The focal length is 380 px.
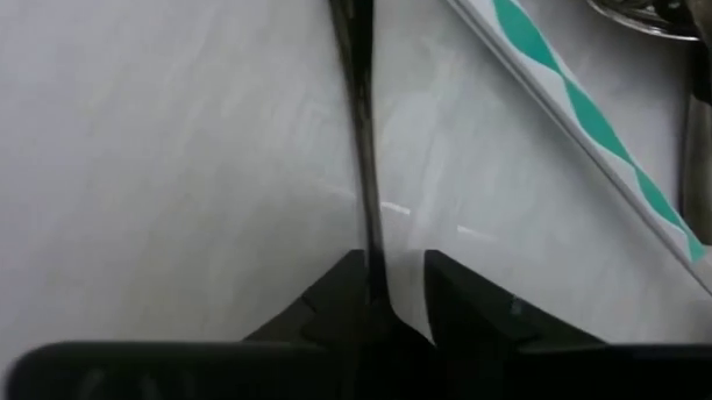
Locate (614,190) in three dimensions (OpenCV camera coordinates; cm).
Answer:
(7.0, -0.3, 10.0)

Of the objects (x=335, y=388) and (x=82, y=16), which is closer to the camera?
(x=335, y=388)

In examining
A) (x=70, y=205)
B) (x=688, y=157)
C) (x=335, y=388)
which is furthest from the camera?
(x=688, y=157)

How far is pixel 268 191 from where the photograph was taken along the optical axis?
3.66 inches

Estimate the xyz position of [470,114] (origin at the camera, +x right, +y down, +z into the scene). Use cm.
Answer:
(3.0, -2.2, 9.7)

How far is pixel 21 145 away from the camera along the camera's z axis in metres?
0.087

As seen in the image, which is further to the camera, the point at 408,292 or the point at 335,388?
the point at 408,292

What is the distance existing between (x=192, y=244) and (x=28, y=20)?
6.7cm

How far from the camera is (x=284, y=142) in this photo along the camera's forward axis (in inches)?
3.72

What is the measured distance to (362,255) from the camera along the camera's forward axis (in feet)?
0.319

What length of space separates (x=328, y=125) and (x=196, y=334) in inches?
2.35

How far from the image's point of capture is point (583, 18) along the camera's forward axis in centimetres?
10.5

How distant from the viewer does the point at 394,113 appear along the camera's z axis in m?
0.096

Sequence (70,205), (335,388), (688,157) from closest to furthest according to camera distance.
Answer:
(335,388) < (70,205) < (688,157)

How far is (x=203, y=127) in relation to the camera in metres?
0.093

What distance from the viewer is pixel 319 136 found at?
9.5cm

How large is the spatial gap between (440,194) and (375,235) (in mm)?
20

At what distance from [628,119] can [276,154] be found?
0.097 m

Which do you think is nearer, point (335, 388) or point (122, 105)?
point (335, 388)

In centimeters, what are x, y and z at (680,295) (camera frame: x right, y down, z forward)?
(8.9, 2.6, 10.2)

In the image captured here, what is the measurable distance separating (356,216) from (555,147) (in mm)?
56

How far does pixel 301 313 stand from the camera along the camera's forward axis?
67 mm
